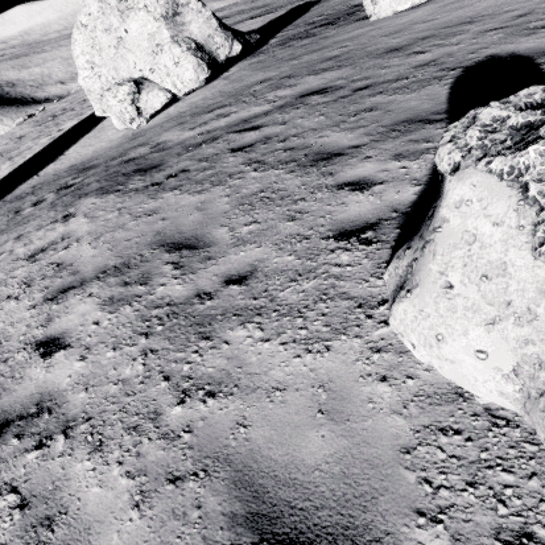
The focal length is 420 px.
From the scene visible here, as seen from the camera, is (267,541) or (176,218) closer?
(267,541)

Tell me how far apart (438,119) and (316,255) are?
3.28 metres

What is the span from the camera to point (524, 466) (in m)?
2.35

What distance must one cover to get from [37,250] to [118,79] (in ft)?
38.4

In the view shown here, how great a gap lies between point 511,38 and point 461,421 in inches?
326

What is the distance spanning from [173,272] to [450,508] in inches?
148

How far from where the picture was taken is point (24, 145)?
104 feet

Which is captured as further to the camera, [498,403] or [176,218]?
[176,218]

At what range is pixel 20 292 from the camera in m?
6.49

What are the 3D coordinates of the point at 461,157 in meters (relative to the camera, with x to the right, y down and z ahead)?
(1.37, -0.84, 3.05)

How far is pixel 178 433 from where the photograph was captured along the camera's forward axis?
323cm

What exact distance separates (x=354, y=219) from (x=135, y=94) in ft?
46.3

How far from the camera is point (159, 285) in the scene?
16.3 feet

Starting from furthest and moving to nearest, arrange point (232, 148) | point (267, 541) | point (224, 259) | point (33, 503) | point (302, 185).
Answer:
1. point (232, 148)
2. point (302, 185)
3. point (224, 259)
4. point (33, 503)
5. point (267, 541)

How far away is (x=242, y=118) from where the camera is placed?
33.6 feet

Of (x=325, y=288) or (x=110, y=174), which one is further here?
(x=110, y=174)

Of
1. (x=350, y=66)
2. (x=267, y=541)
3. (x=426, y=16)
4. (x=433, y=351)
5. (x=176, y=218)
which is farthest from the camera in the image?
(x=426, y=16)

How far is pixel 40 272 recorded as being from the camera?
6.71 metres

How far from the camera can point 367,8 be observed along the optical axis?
14.6m

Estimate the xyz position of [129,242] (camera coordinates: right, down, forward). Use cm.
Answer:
(-209, -46, 619)

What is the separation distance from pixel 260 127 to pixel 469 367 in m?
7.07

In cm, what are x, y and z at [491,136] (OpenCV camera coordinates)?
(155, -97, 297)

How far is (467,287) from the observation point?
2.68 m
